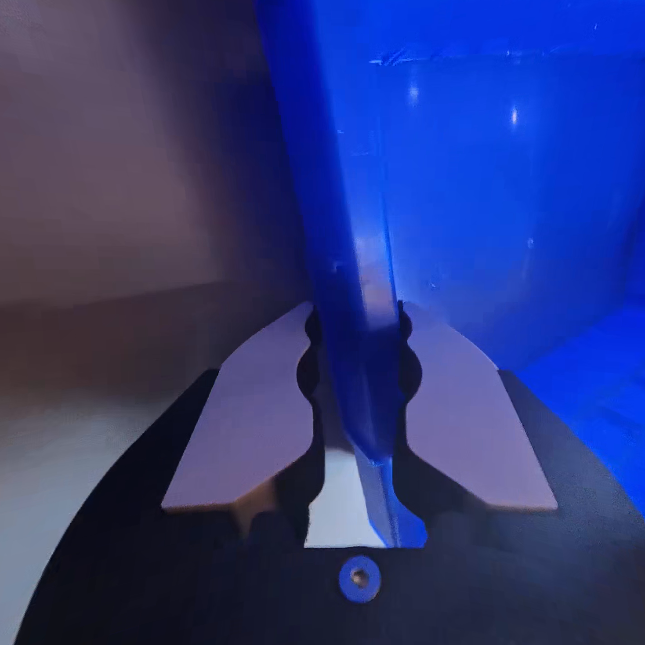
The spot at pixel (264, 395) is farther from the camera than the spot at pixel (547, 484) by 0.027 m.
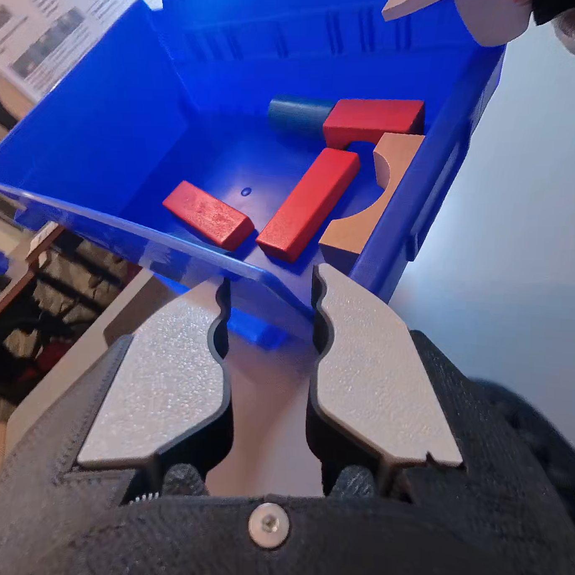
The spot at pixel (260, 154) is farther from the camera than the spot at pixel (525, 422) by 0.071 m.
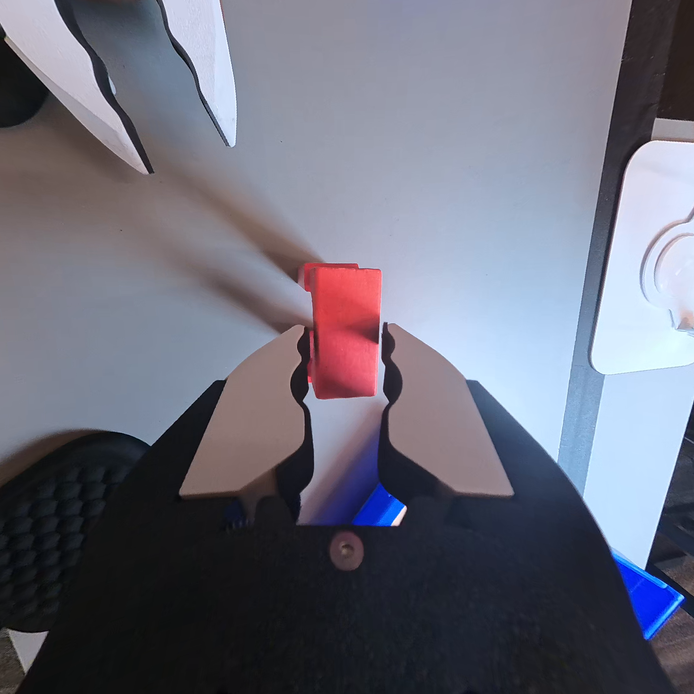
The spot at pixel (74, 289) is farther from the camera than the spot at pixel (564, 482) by 0.145 m.
